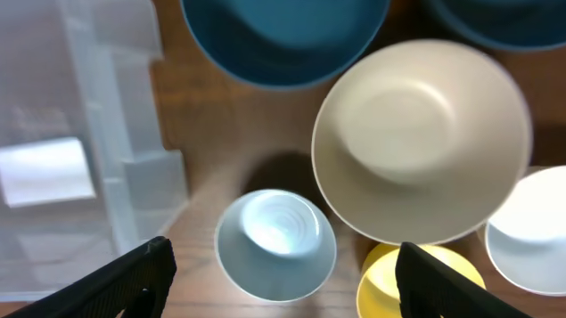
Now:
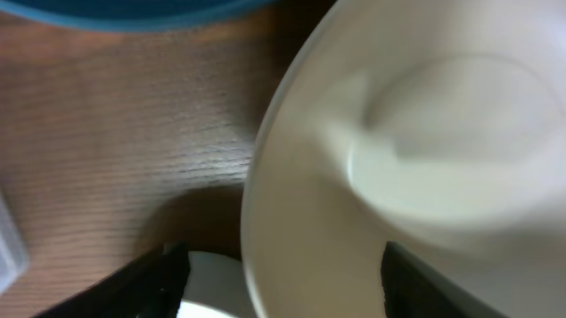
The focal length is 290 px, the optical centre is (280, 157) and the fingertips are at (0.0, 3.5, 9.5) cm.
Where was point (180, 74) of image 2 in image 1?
[284, 110]
